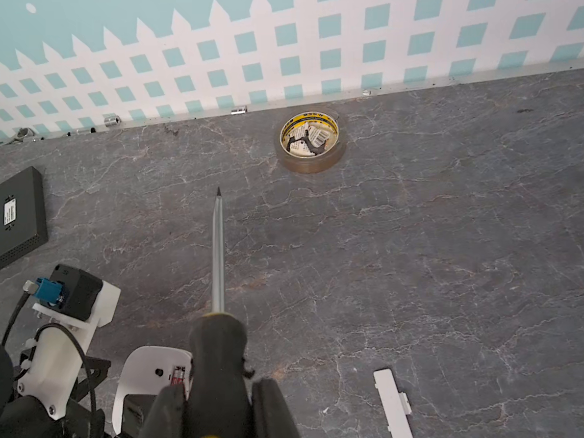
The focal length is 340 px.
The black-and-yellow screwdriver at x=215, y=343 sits 90mm from the camera.
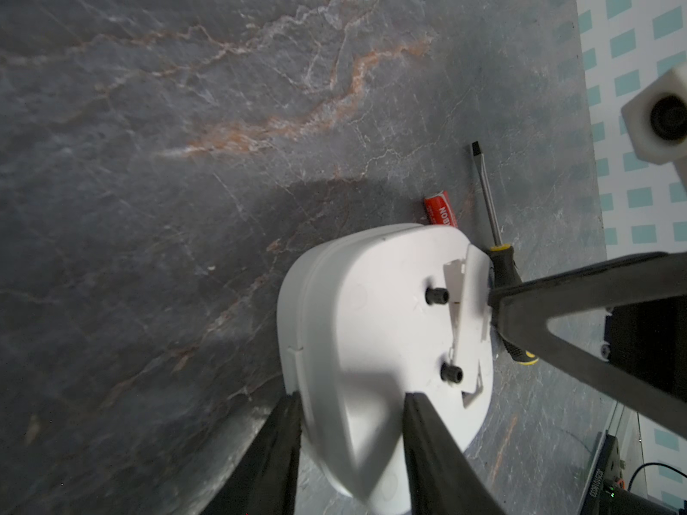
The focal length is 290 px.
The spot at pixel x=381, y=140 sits 153mm from the camera.
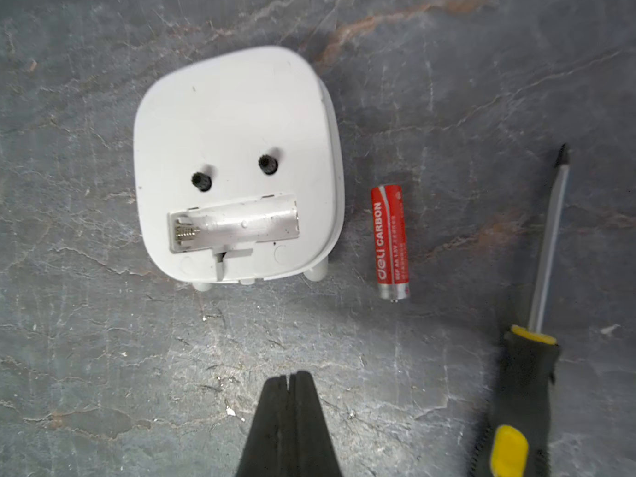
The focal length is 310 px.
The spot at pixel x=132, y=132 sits 173mm from the camera.
